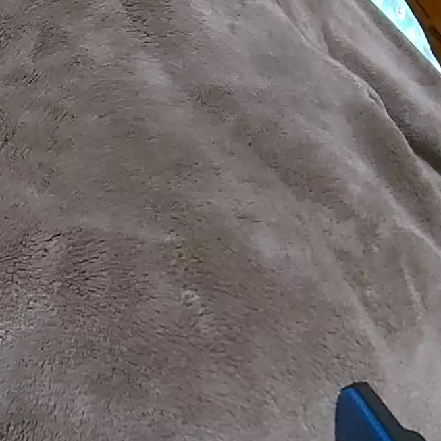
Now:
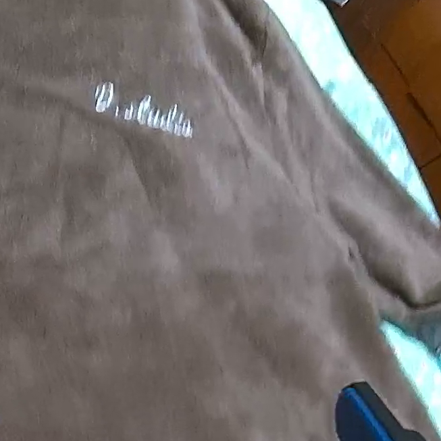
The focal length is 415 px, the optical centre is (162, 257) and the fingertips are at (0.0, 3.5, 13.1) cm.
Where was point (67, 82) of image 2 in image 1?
out of view
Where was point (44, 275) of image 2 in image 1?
[14, 88]
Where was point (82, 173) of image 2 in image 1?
[59, 2]
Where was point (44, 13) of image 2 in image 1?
out of view
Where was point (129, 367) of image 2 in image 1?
[104, 170]
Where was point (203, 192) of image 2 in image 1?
[194, 18]
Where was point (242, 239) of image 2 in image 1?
[241, 60]
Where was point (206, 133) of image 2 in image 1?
out of view
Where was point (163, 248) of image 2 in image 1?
[150, 65]
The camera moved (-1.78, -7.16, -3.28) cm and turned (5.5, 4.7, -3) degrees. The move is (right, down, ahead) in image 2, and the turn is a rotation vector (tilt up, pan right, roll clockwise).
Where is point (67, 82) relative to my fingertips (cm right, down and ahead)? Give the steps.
Same point in image 1: out of view, so can't triangulate
Depth: about 23.0 cm
Right of the camera: about -5.7 cm
Down from the camera: about -10.6 cm
Offset = (right, down, depth) - fingertips = (-5.7, -10.6, 23.0) - (0.0, 3.5, 13.1) = (-5.7, -14.1, 9.9) cm
Would closing now pinch that exact spot? no
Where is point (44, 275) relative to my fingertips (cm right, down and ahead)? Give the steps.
Same point in image 1: (14, 88)
Lens distortion: too large to triangulate
Depth: about 19.4 cm
Right of the camera = (x - centre x) * depth / focal length = (44 - 162) * 19.4 / 415 = -5.5 cm
Down from the camera = (y - centre y) * depth / focal length = (275 - 257) * 19.4 / 415 = 0.8 cm
Offset = (right, down, depth) - fingertips = (-5.5, 0.8, 19.4) - (0.0, 3.5, 13.1) = (-5.5, -2.7, 6.3) cm
Would closing now pinch that exact spot? no
